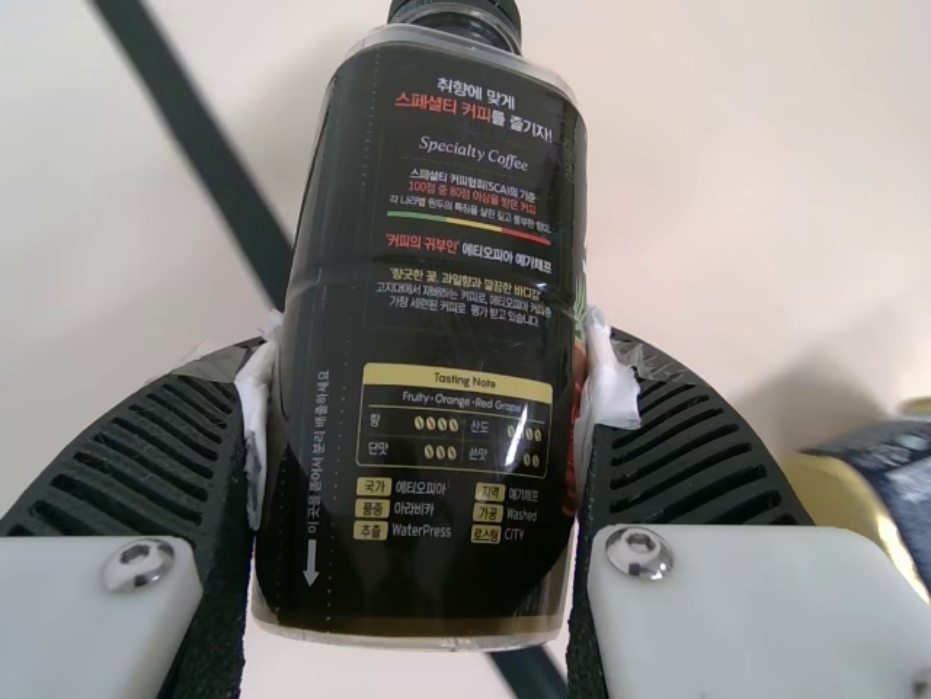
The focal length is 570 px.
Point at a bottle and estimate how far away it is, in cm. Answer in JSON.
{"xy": [418, 510], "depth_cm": 8.5}
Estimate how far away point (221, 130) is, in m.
0.232
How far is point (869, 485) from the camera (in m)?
0.157
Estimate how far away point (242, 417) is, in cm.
9.2
